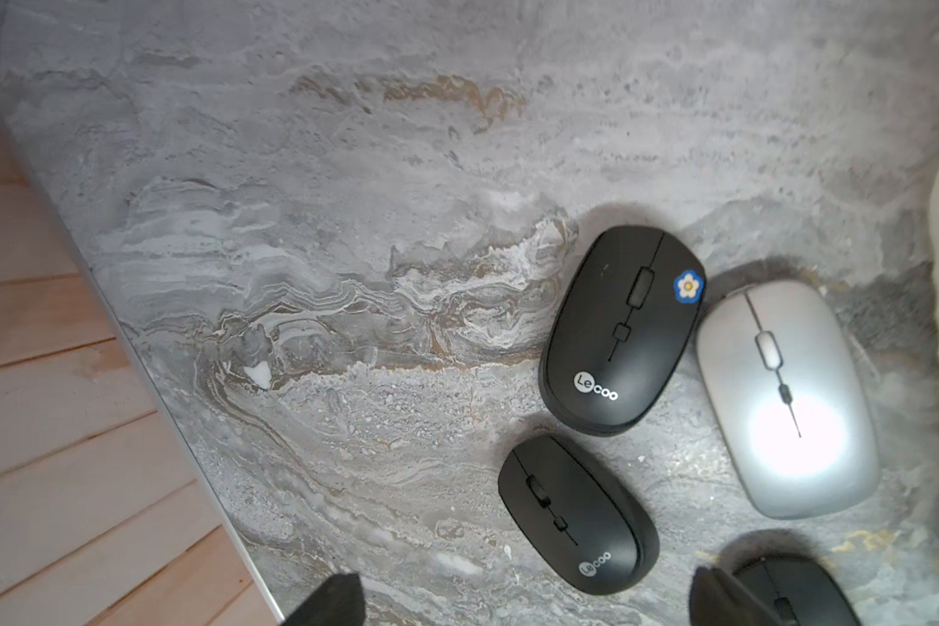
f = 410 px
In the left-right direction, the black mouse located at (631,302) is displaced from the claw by 4.6 cm to the right.
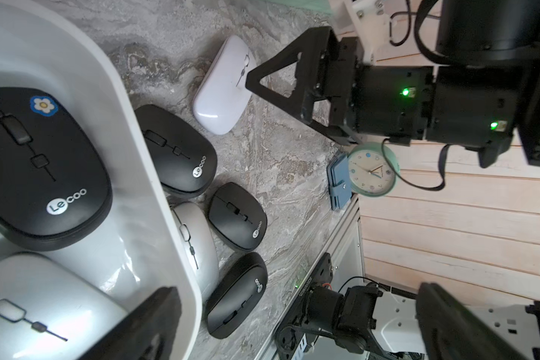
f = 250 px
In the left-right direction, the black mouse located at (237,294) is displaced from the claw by 6.9 cm to the left.
